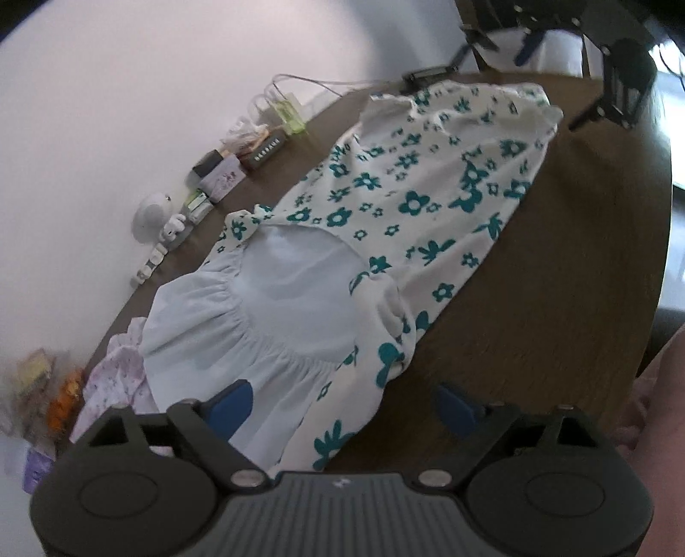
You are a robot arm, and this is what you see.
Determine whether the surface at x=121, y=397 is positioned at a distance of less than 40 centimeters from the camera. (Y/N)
Y
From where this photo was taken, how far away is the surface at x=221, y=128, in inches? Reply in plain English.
From the viewpoint of this photo, the surface at x=221, y=128 is 24 inches away.
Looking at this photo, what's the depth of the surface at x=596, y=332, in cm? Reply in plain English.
The camera sees the surface at x=596, y=332 at a depth of 14 centimeters.
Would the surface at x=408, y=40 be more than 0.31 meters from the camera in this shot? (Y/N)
Y
